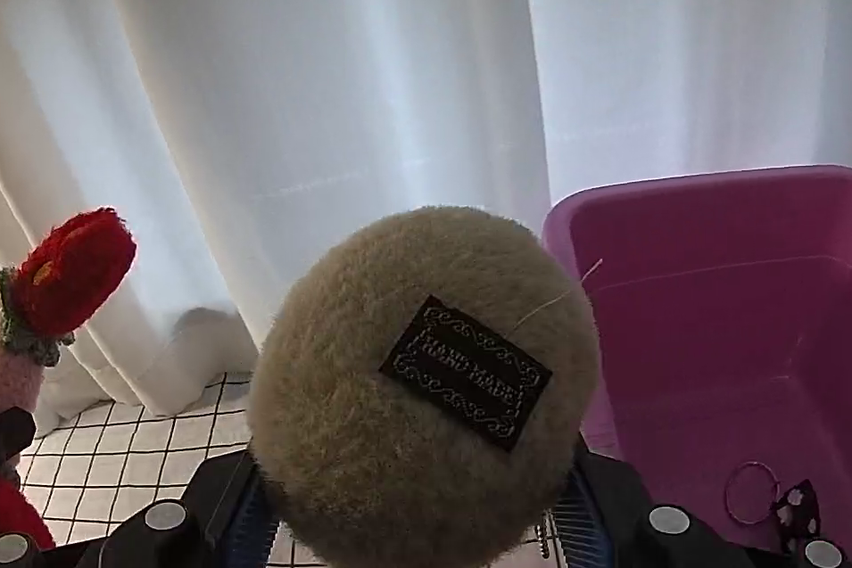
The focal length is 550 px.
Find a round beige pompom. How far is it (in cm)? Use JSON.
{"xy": [413, 390], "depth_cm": 8.6}
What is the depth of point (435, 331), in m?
0.089
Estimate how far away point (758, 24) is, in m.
0.273
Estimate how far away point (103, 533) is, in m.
0.402
